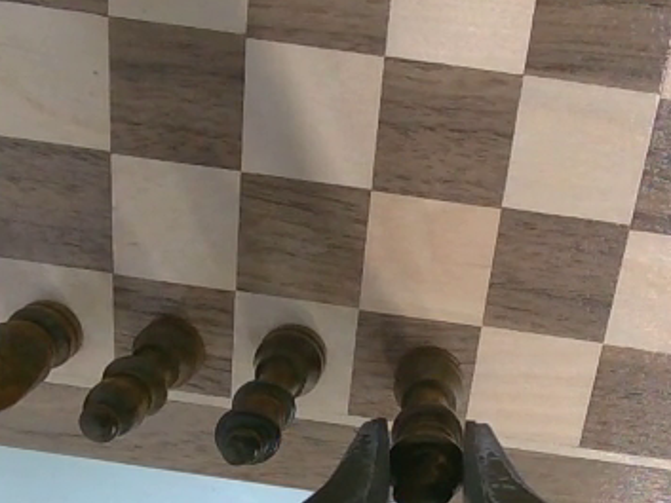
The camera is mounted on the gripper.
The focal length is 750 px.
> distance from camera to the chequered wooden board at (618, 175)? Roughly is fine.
approx. 0.17m
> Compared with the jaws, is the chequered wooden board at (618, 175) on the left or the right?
right
